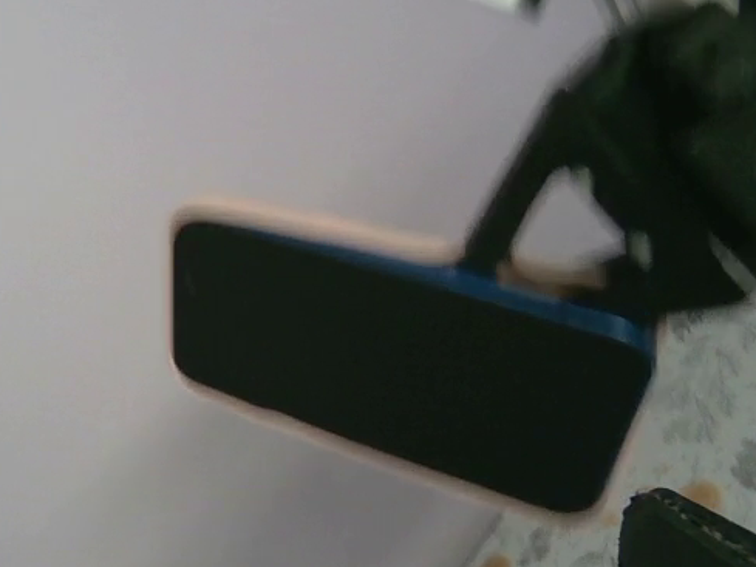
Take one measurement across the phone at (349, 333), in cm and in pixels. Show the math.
Physical span ≈ 14.2 cm
Endpoints: (171, 269), (628, 434)
Apparent span = √((628 - 171)² + (434 - 269)²) = 486 px
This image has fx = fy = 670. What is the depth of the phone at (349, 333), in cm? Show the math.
Distance = focal length × physical span / apparent span = 670 × 14.2 / 486 = 19.6 cm
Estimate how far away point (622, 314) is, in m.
0.17
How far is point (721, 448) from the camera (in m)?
0.54
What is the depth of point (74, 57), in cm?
42.4
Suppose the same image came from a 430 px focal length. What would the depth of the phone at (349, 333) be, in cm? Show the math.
Distance = focal length × physical span / apparent span = 430 × 14.2 / 486 = 12.6 cm
